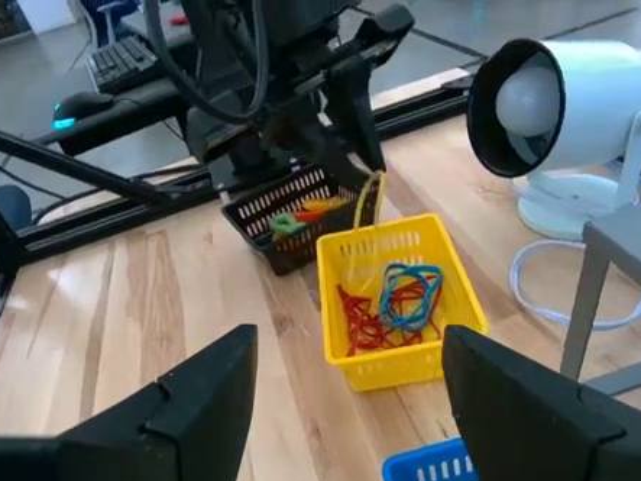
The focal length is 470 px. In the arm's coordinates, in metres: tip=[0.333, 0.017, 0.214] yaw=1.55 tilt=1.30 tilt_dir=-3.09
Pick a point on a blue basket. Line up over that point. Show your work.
Blue basket: at (429, 475)
Where the gripper would land: below the picture
Error right in the picture: about 0.016 m
Error up in the picture: about 0.065 m
Picture right, in the arm's axes = (cos(yaw), sin(yaw)) = (cos(1.55), sin(1.55)) = (0.021, 1.000)
Picture up, in the arm's axes = (-sin(yaw), cos(yaw)) = (-1.000, 0.021)
Move = error right * picture right + error up * picture up = 0.016 * (0.021, 1.000) + 0.065 * (-1.000, 0.021) = (-0.065, 0.017) m
Target = tip + move = (0.333, 0.017) + (-0.065, 0.017) = (0.268, 0.034) m
Distance to move = sqrt((-0.065)^2 + 0.017^2) = 0.067 m
Lined up already (within 0.02 m)? 0.067 >= 0.02, so no
